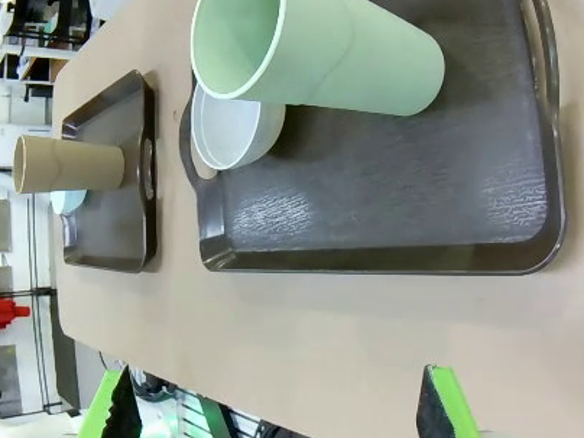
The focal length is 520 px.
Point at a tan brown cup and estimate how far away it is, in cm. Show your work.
Location: (68, 166)
Opposite edges: (68, 140), (68, 190)
Size in the image = 190 - 140 = 50 px
Real size: about 7.2 cm
Distance = focal length * real size / size in the image = 520 * 7.2 / 50 = 74.9 cm
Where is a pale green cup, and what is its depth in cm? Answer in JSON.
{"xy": [321, 29], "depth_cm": 25.3}
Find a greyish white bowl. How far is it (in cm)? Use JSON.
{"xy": [232, 135], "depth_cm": 50.8}
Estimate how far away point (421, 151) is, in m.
0.364
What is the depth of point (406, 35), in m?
0.308
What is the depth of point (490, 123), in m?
0.319
